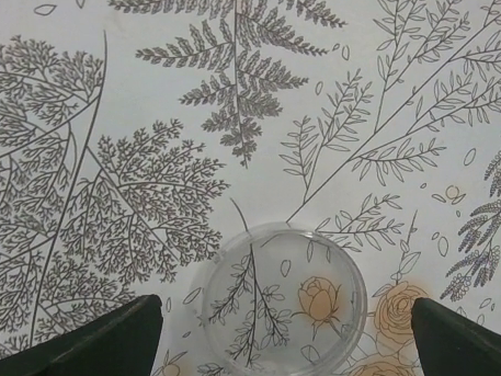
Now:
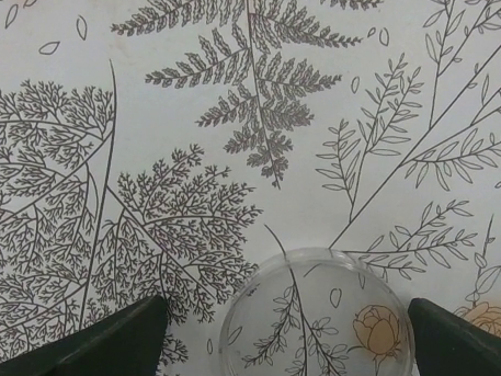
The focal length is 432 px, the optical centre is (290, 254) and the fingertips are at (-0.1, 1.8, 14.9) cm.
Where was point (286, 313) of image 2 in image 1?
[241, 279]
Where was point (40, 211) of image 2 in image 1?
[15, 161]
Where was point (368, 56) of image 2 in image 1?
[332, 66]
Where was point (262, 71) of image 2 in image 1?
[242, 64]
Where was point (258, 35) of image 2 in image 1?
[242, 33]
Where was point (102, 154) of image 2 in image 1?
[86, 115]
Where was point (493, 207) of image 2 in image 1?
[418, 203]
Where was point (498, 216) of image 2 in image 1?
[420, 211]
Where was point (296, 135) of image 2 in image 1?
[266, 123]
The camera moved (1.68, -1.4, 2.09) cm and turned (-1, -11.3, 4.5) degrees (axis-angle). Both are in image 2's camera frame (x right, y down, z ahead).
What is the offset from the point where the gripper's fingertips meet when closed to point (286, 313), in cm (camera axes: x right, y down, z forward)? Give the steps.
In image 1: (241, 279)
Lens distortion: small
Without the rotation = (241, 279) rotated by (1, 11.3, -4.5) degrees = (328, 272)
Shift in x = 328 - 286 = 42 px
Pixels from centre = 328 - 290 = 38 px
Depth = (focal length * move right - pixels from centre * move ahead) / shift = (432 * 1.68 - 38 * 2.09) / 42 = (725.76 - 79.42) / 42 = 646.34 / 42 = 15.4 cm
Right of the camera = (x - centre x) * depth / focal length = (286 - 290) * 15.4 / 432 = -0.1 cm
Down from the camera = (y - centre y) * depth / focal length = (313 - 254) * 15.4 / 432 = 2.1 cm
Offset = (right, down, depth) - fingertips = (-0.1, 2.1, 15.4) - (-0.1, 1.8, 14.9) = (0.0, 0.3, 0.5) cm
If I closed now, would that point be between the fingertips? yes
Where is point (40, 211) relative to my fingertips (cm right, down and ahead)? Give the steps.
In image 1: (15, 161)
Lens distortion: small
Without the rotation = (15, 161) rotated by (1, 11.3, -4.5) degrees = (116, 179)
Shift in x = 116 - 40 = 76 px
Pixels from centre = 116 - 290 = -174 px
Depth = (focal length * move right - pixels from centre * move ahead) / shift = (432 * 1.68 - (-174) * 2.09) / 76 = (725.76 - (-363.66)) / 76 = 1089.42 / 76 = 14.3 cm
Right of the camera = (x - centre x) * depth / focal length = (40 - 290) * 14.3 / 432 = -8.3 cm
Down from the camera = (y - centre y) * depth / focal length = (211 - 254) * 14.3 / 432 = -1.4 cm
Offset = (right, down, depth) - fingertips = (-8.3, -1.4, 14.3) - (-0.1, 1.8, 14.9) = (-8.2, -3.2, -0.6) cm
If I closed now, would that point be between the fingertips? no
